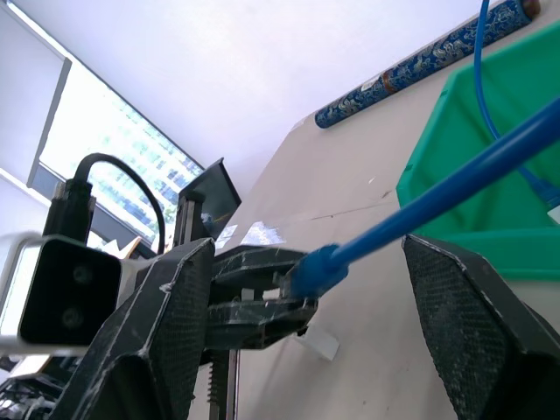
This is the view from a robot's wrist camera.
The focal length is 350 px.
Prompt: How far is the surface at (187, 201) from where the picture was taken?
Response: 19.9 cm

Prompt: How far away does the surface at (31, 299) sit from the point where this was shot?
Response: 12.4 cm

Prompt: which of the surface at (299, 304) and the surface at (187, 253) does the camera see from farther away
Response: the surface at (299, 304)

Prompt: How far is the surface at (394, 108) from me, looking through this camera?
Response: 51.5 cm

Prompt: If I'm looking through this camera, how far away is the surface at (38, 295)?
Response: 12.6 cm

